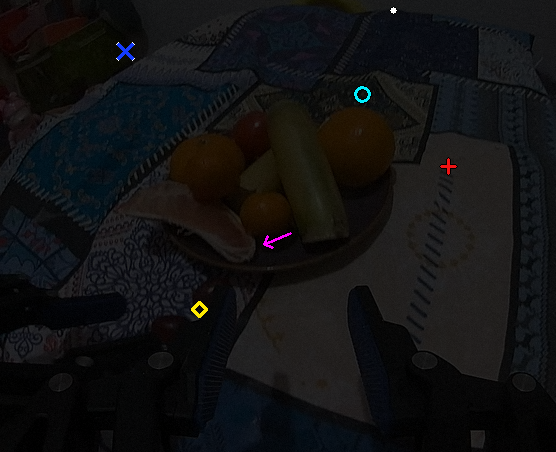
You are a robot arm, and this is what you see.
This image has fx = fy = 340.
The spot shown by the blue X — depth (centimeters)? The depth is 143.7 cm.
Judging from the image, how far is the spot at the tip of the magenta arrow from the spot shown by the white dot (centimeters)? That's roughly 55.6 cm.
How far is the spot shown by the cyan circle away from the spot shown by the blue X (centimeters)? ~153.7 cm
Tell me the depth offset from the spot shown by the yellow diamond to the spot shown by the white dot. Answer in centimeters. By about 30.4 cm.
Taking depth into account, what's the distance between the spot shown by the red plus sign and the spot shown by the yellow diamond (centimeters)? They're about 24.2 cm apart.
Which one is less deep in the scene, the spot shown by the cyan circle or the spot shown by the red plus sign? It's the spot shown by the red plus sign.
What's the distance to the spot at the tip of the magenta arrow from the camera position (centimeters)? It's roughly 24.2 cm from the lens.
